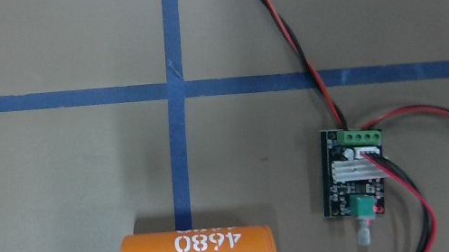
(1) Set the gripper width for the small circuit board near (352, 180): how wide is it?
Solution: 3.2 cm
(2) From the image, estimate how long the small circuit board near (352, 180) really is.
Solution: 4.9 cm
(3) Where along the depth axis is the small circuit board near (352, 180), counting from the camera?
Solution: 23.5 cm
